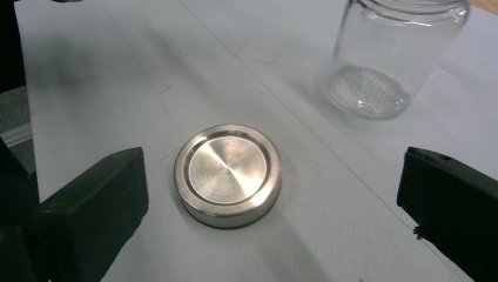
Question: Fingers open to 5 cm. Is the lid at (227, 166) narrow enough for them? (Y/N)
Answer: N

Question: Starting from the lid at (227, 166), which way in the image do you go to reach the jar at (398, 33): up or down?
Answer: up

Question: Is the lid at (227, 166) found to the left or right of the jar at (398, 33) in this wrist-cam image?
Answer: left

